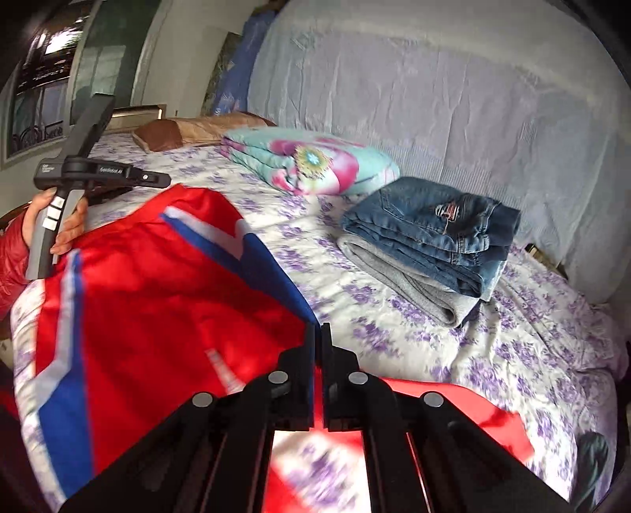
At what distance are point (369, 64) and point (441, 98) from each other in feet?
0.989

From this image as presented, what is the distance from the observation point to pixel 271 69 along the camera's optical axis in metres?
0.856

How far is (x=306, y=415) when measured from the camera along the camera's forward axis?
6.5 cm

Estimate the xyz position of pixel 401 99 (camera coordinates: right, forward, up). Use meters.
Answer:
(0.284, 0.637, 0.570)

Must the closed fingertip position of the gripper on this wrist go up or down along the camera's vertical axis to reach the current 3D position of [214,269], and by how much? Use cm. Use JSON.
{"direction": "up", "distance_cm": 3.6}

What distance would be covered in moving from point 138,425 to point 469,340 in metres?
0.407

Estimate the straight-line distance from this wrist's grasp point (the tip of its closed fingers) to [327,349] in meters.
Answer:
0.032

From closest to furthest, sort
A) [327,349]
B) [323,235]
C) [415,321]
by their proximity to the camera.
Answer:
[327,349] < [415,321] < [323,235]

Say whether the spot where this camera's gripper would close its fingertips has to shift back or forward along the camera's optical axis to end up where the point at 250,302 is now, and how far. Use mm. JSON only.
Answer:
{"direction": "forward", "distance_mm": 94}

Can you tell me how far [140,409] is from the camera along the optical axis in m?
0.118

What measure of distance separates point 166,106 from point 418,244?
72.54 inches

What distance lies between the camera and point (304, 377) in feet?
0.263

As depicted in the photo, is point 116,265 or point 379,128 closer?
point 116,265

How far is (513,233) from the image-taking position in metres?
0.239

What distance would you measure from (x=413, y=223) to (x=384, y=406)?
0.294 metres

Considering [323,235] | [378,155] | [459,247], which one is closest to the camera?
[459,247]

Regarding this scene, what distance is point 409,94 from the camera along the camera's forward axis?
61.1cm

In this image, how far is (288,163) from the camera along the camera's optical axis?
0.502m

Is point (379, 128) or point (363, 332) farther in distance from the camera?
point (379, 128)

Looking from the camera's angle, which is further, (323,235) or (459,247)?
(323,235)

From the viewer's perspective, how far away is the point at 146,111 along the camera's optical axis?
104.5 centimetres

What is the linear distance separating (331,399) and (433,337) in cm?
26.9

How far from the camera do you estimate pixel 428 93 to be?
1.878ft

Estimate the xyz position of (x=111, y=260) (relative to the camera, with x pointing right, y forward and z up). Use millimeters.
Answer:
(-233, 202, 9)

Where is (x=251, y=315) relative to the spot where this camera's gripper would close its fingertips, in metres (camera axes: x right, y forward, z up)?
(-0.061, 0.082, -0.005)

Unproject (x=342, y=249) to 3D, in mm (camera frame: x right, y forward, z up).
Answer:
(42, 399, 31)

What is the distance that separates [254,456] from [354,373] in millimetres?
46
